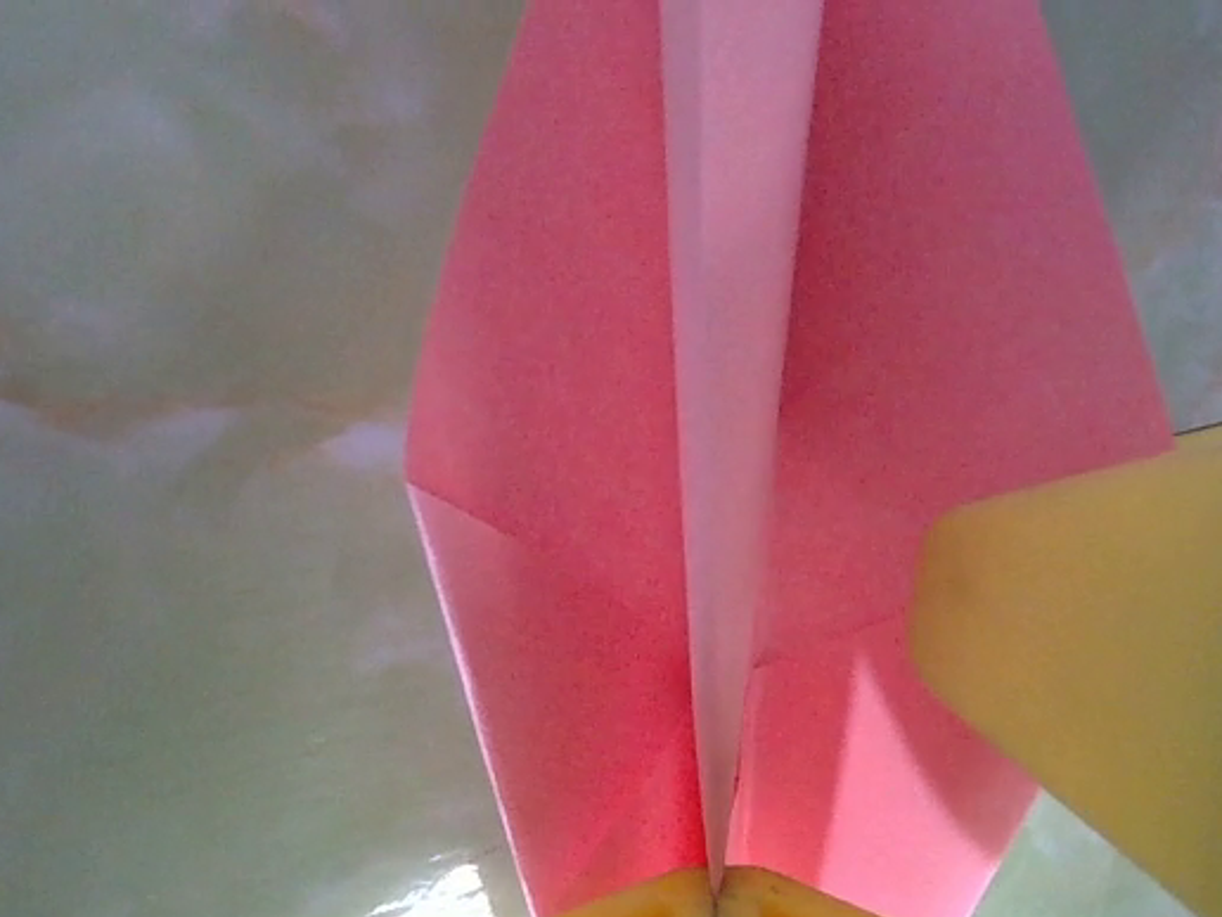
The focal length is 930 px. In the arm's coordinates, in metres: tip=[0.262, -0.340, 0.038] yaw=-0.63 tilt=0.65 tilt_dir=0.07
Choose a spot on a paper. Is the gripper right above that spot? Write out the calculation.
Paper: at (735, 342)
Going straight down, the gripper lands at: (671, 825)
Gap right in the picture ≈ 0.003 m
Gap up in the picture ≈ 0.052 m
Picture right, in the arm's axes = (cos(yaw), sin(yaw)) = (cos(-0.63), sin(-0.63)) = (0.808, -0.589)
Picture up, in the arm's axes = (-sin(yaw), cos(yaw)) = (0.589, 0.808)
Move = gap right * picture right + gap up * picture up = 0.003 * (0.808, -0.589) + 0.052 * (0.589, 0.808) = (0.033, 0.040) m
New position = tip + move = (0.262, -0.340) + (0.033, 0.040) = (0.295, -0.300) m
Length of the move = sqrt(0.033^2 + 0.040^2) = 0.052 m
Lined up (within 0.02 m)? 0.052 >= 0.02, so no
